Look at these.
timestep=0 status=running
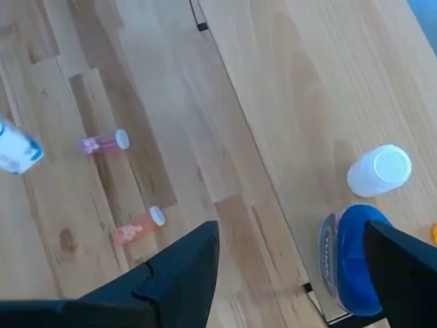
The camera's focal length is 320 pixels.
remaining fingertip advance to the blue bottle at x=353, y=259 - 3 inches
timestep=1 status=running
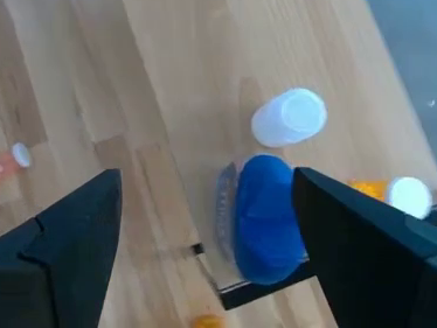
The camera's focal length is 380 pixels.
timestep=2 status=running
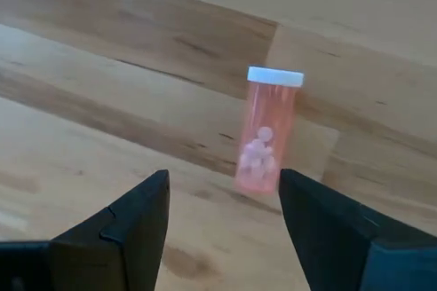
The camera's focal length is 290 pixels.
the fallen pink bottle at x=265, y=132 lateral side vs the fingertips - right
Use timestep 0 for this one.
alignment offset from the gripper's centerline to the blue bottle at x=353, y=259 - right: 2 inches / down: 2 inches
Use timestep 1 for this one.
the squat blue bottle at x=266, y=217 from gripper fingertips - 4 inches
